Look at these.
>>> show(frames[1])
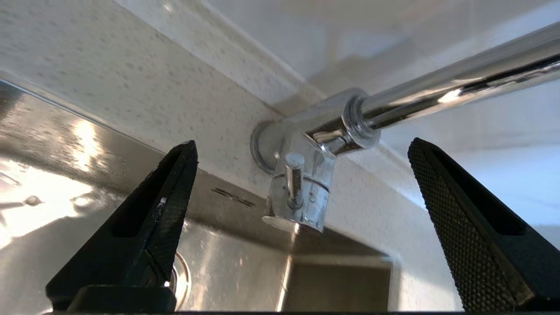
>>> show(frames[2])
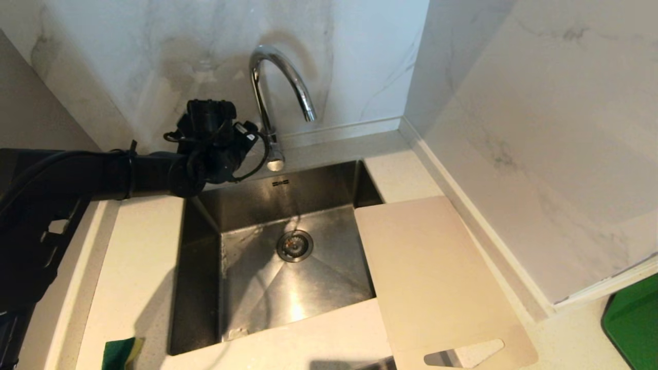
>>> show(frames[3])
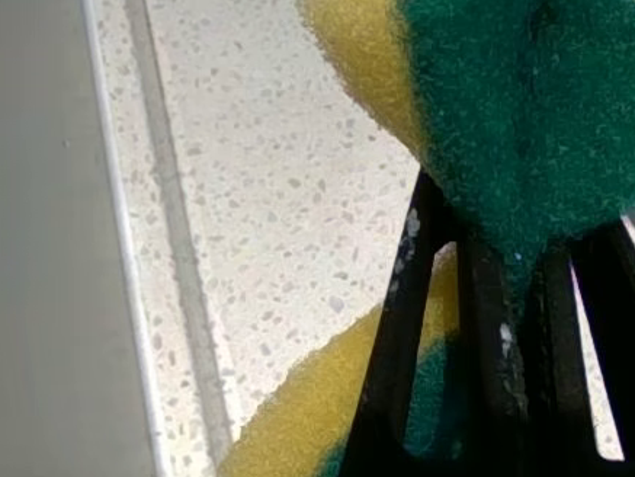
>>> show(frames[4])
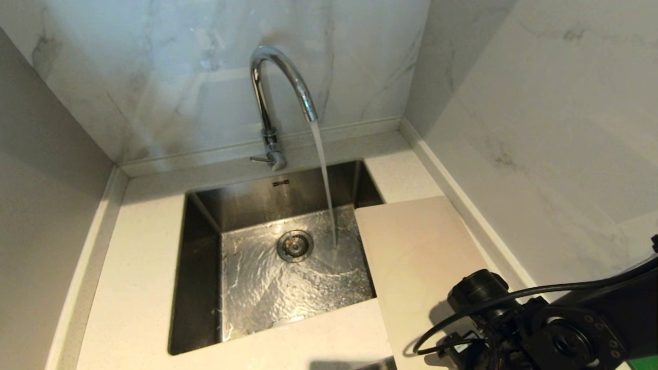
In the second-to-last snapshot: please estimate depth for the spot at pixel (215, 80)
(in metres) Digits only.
0.372
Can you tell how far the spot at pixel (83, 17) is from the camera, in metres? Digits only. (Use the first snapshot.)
0.191
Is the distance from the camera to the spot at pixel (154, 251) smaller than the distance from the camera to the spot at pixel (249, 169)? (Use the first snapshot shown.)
Yes.
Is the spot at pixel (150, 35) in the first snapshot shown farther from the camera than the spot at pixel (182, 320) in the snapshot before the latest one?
No.
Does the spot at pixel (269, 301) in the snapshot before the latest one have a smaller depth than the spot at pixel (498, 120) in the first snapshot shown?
No.
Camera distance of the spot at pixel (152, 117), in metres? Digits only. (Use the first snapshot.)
0.210
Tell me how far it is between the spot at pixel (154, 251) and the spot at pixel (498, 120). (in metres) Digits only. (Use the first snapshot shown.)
0.307
